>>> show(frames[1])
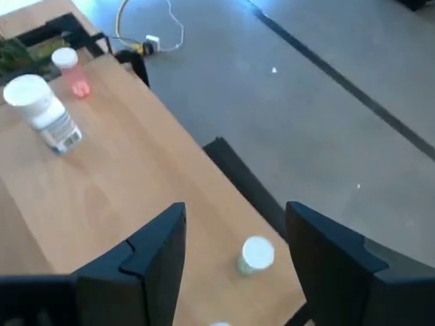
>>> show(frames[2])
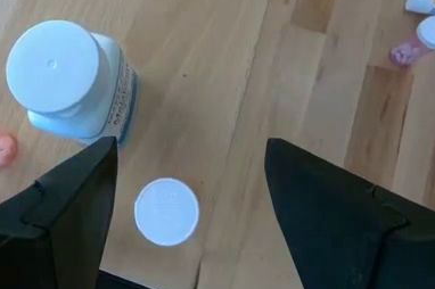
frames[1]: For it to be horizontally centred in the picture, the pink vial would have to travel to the right.
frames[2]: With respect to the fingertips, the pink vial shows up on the right side of the frame.
